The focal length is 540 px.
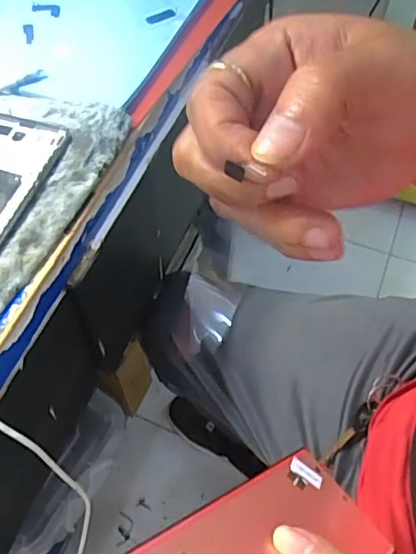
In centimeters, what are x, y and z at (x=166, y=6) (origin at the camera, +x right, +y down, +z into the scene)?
(-4.0, -25.3, 49.7)

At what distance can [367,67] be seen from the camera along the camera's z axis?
6.95 inches

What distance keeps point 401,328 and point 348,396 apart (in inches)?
3.43

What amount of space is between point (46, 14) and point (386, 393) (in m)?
0.468

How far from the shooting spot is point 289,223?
206 millimetres

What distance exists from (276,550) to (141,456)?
32.86 inches

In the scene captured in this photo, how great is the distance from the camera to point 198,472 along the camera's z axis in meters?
1.050

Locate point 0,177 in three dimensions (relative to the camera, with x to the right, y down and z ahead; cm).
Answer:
(-14.9, -7.1, 37.3)

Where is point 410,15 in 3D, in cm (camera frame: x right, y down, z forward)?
(36.4, -47.7, 100.9)

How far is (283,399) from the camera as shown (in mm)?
555

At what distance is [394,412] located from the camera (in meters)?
0.450

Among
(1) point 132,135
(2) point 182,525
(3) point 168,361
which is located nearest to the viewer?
(2) point 182,525

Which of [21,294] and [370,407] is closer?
[21,294]

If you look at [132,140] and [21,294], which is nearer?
[21,294]

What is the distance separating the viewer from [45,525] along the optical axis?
0.678 metres

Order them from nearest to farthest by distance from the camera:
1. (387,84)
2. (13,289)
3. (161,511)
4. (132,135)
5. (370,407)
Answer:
1. (387,84)
2. (13,289)
3. (132,135)
4. (370,407)
5. (161,511)

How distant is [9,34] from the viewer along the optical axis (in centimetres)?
47.6

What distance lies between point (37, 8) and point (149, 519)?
0.875 metres

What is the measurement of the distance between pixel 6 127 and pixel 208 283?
27.0cm

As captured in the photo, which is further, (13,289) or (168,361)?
(168,361)

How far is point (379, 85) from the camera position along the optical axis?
18.2 centimetres

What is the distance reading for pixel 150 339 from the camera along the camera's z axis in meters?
0.651

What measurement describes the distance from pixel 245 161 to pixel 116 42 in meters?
0.357
